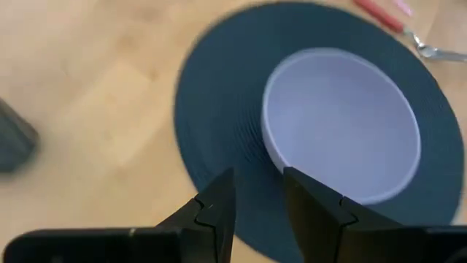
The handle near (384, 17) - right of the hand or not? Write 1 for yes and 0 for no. 1
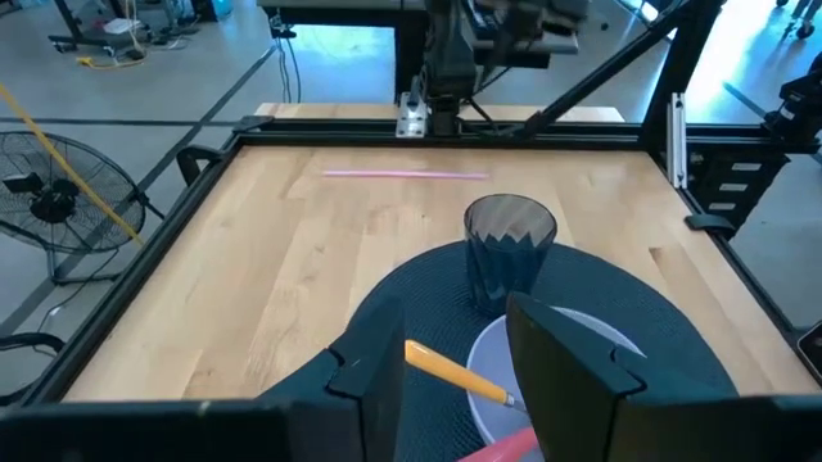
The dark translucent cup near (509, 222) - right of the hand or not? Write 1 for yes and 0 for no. 1
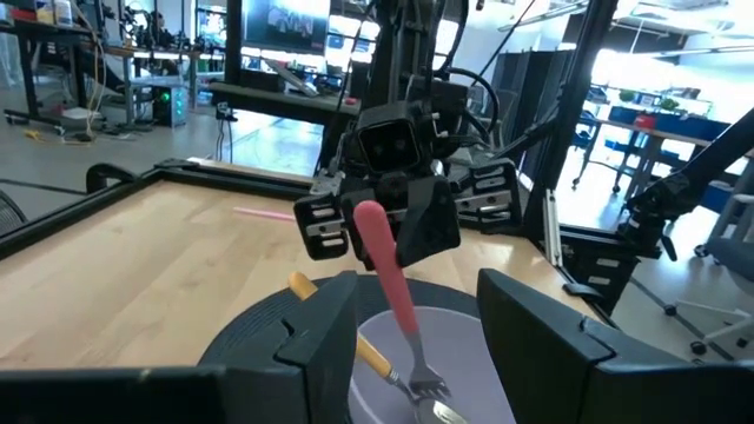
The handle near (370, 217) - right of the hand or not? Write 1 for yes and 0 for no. 0
